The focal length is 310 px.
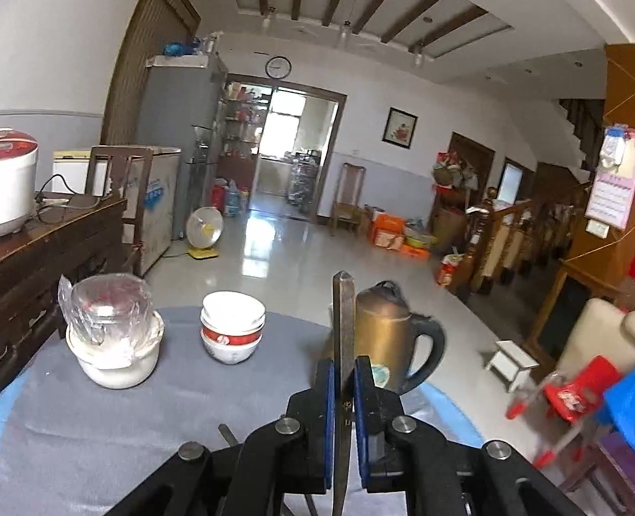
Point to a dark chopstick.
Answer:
(343, 313)

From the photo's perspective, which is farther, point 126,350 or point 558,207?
point 558,207

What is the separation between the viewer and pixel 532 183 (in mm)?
4713

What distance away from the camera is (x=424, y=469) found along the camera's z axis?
0.055 m

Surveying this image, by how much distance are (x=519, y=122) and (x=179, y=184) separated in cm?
537.4

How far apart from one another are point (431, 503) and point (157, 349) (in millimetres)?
520

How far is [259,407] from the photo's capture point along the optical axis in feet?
1.513

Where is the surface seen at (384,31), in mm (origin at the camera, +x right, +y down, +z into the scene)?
(750, -2808, 2987)

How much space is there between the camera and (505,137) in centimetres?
442.0

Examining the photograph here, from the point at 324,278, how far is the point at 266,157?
2.644 m

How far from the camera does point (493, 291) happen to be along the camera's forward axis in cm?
280.2

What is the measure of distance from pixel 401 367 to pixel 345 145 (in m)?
4.340

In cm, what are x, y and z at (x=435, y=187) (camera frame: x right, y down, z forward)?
(190.1, -117.4, 469.4)

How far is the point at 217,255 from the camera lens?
269.3 centimetres

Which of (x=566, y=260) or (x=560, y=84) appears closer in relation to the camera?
(x=566, y=260)

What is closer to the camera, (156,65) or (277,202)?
(156,65)

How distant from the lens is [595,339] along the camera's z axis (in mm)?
1136

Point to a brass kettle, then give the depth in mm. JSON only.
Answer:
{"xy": [384, 338], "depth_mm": 443}

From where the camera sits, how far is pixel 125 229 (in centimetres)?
134.7
